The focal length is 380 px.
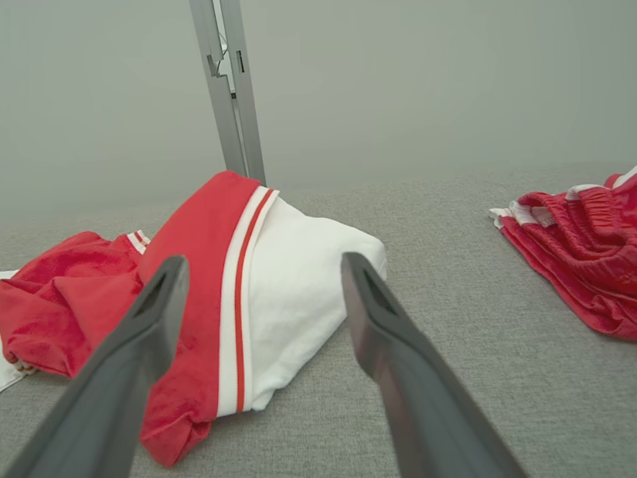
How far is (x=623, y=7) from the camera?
628 mm

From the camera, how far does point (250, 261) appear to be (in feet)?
0.773

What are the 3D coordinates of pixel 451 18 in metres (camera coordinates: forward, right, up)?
(0.627, 0.204, 0.342)

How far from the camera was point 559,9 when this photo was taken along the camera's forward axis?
62.7 cm

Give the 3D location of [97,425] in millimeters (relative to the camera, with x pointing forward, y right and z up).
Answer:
(58, -36, -31)

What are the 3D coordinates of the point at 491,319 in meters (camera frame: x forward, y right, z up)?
(0.261, 0.106, -0.050)

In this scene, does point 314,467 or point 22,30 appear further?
point 22,30

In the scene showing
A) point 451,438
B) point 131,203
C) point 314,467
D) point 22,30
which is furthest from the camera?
point 131,203

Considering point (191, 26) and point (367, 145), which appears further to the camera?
point (367, 145)

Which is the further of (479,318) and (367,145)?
(367,145)

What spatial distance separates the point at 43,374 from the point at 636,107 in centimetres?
91.0

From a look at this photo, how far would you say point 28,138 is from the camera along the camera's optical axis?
0.692 metres

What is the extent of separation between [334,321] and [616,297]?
6.57 inches

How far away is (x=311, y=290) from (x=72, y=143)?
2.360ft

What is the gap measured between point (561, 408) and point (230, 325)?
17.3 centimetres

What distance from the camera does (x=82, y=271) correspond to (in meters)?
0.287

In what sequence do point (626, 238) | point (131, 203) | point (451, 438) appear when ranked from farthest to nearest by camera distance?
1. point (131, 203)
2. point (626, 238)
3. point (451, 438)

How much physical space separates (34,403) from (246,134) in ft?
1.919

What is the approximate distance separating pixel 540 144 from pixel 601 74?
13.1 cm

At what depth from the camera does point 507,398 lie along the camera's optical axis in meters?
0.215

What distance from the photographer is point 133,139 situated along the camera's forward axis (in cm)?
70.3

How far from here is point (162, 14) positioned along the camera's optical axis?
23.44 inches

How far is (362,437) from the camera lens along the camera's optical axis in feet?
0.651
